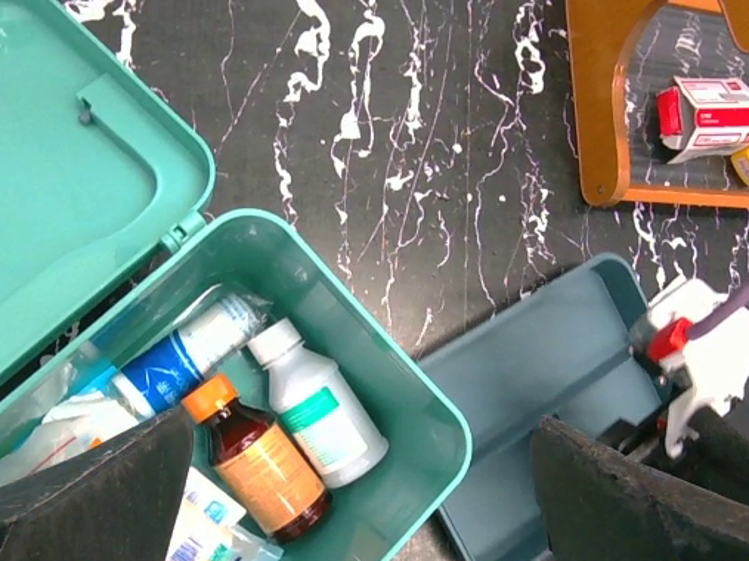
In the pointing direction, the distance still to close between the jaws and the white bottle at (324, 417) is 100 mm.
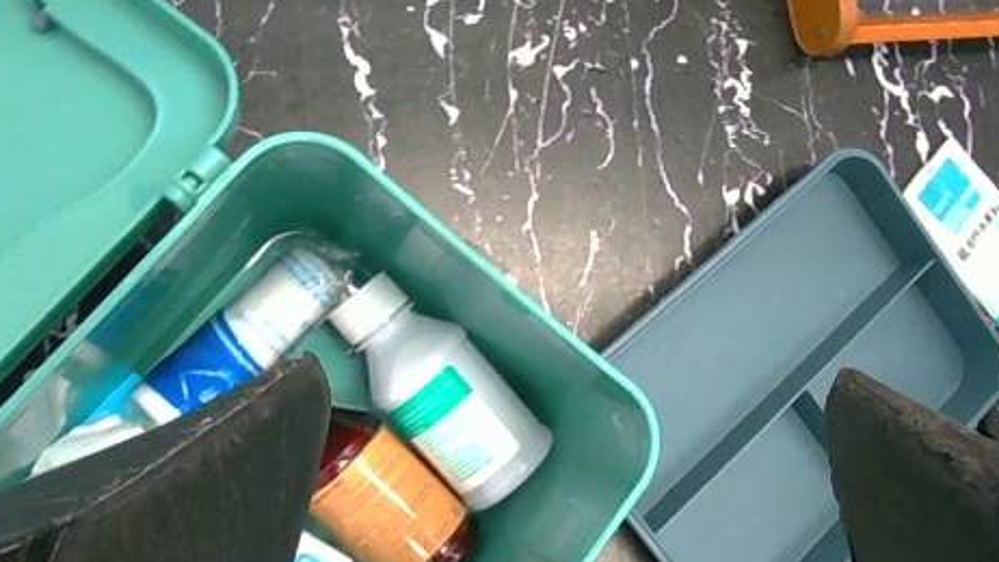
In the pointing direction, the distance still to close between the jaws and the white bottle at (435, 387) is 95 mm.
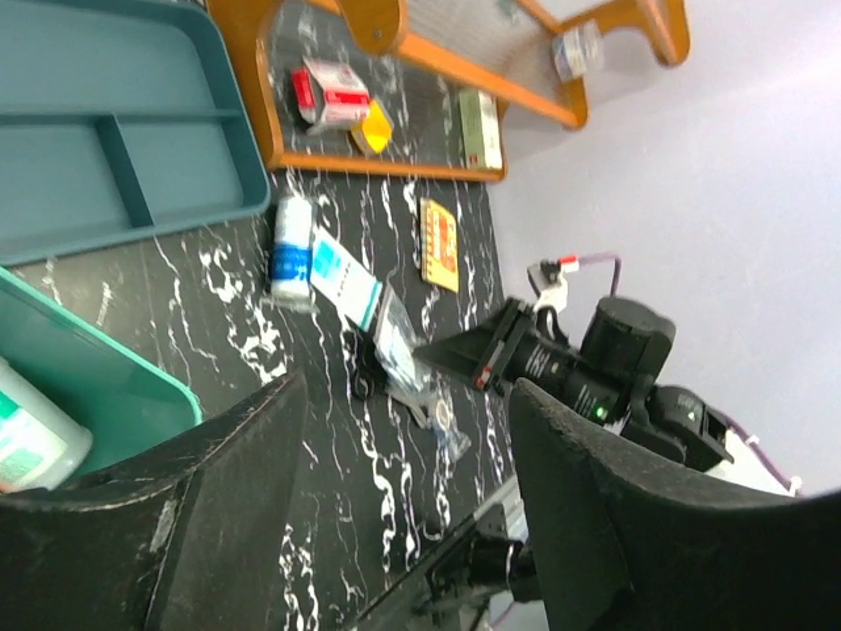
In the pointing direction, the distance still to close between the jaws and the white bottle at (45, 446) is 29 mm.
